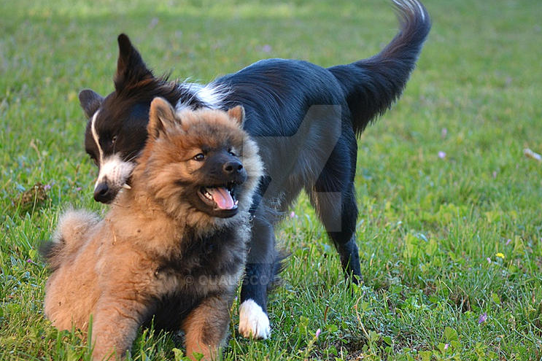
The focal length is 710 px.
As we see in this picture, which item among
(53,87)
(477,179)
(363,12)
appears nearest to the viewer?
(477,179)

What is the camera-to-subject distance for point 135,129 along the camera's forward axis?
3.33 meters

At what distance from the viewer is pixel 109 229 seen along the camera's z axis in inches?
126

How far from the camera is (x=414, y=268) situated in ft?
14.0

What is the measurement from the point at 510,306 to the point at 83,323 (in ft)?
7.49

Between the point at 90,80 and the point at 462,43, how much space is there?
7300 mm

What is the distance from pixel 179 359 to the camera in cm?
302

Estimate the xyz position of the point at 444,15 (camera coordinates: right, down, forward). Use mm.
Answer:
(3767, -3578, 15242)

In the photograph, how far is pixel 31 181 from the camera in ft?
16.3

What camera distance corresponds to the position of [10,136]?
5.82 meters

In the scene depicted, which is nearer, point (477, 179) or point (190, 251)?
point (190, 251)

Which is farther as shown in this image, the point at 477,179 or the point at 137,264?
the point at 477,179

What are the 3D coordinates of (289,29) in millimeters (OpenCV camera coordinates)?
(317, -2612, 12228)

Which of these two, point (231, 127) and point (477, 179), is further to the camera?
point (477, 179)

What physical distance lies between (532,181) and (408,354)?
323cm

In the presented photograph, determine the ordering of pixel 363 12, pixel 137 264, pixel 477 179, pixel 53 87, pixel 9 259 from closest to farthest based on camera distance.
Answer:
pixel 137 264, pixel 9 259, pixel 477 179, pixel 53 87, pixel 363 12

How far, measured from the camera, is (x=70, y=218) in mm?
3754

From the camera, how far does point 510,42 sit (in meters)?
12.6

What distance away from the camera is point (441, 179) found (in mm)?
5944

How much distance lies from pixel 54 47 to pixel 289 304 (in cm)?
637

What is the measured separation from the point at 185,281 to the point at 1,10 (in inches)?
345

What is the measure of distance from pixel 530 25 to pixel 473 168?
373 inches

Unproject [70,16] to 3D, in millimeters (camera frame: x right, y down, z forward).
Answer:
(-3143, -2574, 11189)
